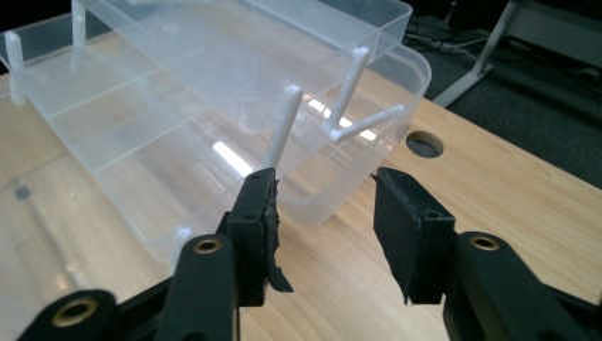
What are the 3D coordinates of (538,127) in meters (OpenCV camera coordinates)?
(1.077, -0.195, 1.382)

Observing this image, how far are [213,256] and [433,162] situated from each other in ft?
1.245

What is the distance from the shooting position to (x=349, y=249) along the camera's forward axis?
1.039 ft

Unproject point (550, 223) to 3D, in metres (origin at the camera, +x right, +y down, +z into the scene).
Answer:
(0.278, 0.060, 0.341)

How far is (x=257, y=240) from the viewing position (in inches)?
2.85

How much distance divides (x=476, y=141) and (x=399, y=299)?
252 mm

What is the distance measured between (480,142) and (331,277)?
0.282 m

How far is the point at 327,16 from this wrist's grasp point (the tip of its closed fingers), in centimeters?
21.4

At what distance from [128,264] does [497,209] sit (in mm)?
400

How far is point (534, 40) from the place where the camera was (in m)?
1.356

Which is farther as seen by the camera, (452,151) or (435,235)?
(452,151)

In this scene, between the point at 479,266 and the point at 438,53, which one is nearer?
the point at 479,266

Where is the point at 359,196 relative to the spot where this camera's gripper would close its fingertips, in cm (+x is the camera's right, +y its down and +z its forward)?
(6.0, 2.4, 24.5)

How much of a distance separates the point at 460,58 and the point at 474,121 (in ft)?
1.640

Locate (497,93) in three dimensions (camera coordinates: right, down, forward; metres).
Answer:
(0.981, -0.384, 1.524)

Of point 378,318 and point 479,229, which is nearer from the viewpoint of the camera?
point 378,318

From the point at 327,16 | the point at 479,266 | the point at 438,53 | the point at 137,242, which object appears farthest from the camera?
the point at 438,53

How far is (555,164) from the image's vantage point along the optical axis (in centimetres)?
125.4

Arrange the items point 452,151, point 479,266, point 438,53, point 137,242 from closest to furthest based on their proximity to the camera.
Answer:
point 479,266
point 137,242
point 452,151
point 438,53

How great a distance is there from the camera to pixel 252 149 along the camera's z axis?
1.218 ft

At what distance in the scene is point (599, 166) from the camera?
1247mm

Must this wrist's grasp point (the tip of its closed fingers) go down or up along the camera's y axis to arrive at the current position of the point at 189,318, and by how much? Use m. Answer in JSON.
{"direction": "down", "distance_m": 0.017}

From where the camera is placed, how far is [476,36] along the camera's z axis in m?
1.821

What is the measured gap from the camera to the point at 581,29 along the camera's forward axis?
48.31 inches

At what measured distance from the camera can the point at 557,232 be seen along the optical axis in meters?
0.335

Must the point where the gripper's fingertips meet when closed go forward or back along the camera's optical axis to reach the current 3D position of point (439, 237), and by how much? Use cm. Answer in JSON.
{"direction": "back", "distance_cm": 4.2}

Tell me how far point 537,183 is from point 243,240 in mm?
429
